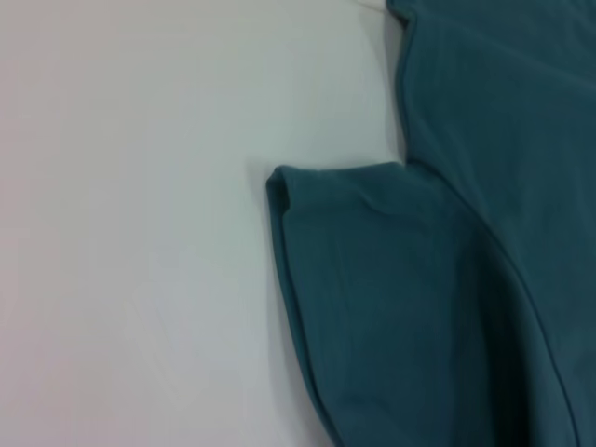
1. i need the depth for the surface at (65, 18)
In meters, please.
0.234m.
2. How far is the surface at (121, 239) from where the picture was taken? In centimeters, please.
20.0cm.
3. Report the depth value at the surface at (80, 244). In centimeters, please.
19.4cm.
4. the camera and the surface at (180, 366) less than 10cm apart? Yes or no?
No.
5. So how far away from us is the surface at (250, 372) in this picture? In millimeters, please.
196mm.
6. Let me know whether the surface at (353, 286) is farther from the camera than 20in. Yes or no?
No.
